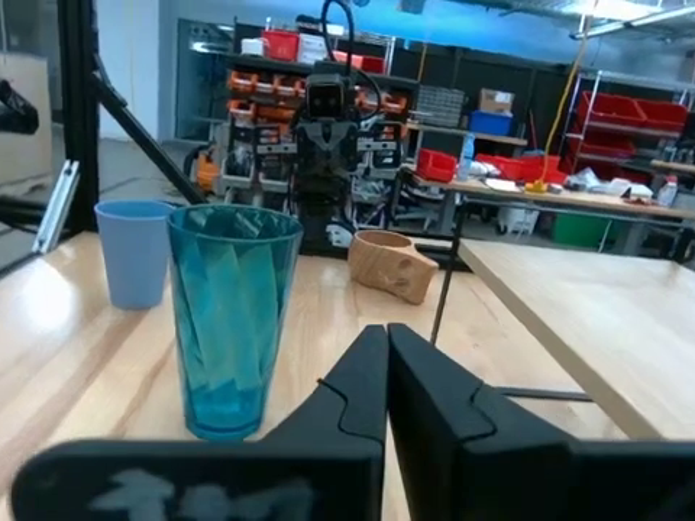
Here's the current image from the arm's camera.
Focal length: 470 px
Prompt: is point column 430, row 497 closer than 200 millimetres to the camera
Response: Yep.

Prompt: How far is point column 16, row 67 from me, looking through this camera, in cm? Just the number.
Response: 373.1

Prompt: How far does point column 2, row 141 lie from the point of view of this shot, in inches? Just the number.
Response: 146.1

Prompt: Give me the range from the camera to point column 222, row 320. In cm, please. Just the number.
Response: 29.4

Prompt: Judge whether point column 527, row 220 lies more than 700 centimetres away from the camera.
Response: Nope.

